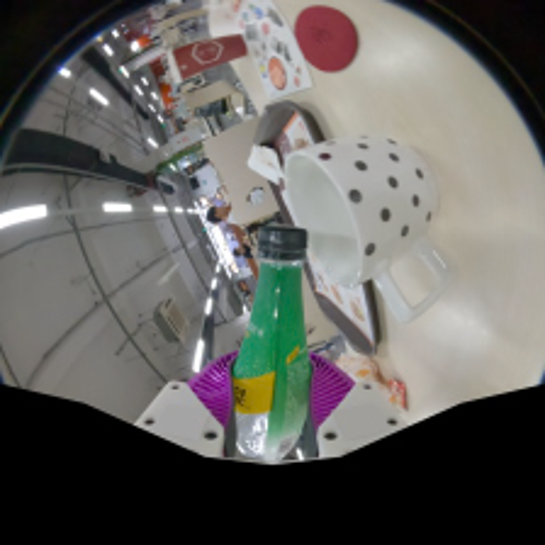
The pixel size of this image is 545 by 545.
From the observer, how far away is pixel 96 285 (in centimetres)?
285.2

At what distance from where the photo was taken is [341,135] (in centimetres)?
16.7

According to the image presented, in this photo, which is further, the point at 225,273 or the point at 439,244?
the point at 225,273

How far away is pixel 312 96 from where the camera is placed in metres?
0.164

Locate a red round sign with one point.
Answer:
[324, 35]

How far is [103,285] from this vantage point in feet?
10.018

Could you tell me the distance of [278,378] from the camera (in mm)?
96

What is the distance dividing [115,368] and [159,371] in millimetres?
1229

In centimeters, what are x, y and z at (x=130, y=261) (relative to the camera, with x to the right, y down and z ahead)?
(-340.4, -23.4, 419.5)

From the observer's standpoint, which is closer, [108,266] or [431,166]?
[431,166]

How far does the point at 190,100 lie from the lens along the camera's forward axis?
3.896 ft

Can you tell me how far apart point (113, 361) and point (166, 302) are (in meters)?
1.763

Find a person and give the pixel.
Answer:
(242,242)

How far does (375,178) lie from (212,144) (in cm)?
70.1

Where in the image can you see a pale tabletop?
(475,305)

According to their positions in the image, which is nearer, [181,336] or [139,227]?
[181,336]

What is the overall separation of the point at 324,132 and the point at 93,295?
13.734 ft

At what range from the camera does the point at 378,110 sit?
10.6 cm

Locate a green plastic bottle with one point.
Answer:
(273,341)

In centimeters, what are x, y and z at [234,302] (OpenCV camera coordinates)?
(-153.5, 123.7, 821.3)

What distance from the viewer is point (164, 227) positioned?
6476mm
